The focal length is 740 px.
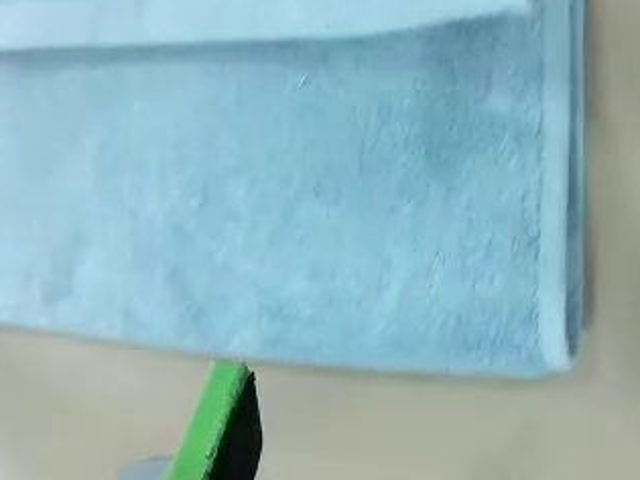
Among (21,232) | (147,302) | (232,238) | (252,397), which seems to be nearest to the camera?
(252,397)

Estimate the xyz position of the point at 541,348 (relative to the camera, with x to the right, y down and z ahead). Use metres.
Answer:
(0.063, 0.032, 0.205)

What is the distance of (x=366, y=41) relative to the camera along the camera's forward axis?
0.221 metres

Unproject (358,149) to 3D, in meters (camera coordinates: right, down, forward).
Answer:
(0.012, -0.028, 0.232)

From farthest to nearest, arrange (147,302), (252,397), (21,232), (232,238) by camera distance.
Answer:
(21,232)
(147,302)
(232,238)
(252,397)

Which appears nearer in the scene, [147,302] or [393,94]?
[393,94]

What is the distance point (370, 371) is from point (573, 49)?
0.417 ft

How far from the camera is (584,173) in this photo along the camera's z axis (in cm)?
20.0

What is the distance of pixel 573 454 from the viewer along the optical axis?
22.7 centimetres

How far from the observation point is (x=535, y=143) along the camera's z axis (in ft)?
0.659

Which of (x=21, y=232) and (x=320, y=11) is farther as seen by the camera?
(x=21, y=232)

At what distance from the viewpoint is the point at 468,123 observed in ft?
0.695

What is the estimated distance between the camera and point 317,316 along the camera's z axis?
0.828 ft

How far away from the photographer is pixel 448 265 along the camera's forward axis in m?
0.225

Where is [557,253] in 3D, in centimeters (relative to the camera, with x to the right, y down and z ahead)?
(6.6, 0.4, 20.0)

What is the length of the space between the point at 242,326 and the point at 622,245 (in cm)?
13.5

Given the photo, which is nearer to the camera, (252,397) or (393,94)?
(252,397)

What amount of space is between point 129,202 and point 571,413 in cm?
18.0

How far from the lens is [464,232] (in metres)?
0.220

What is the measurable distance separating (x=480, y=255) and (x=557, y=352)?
39 millimetres

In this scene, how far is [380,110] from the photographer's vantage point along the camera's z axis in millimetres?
225

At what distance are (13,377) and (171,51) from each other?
20.5 centimetres

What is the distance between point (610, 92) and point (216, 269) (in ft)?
0.495
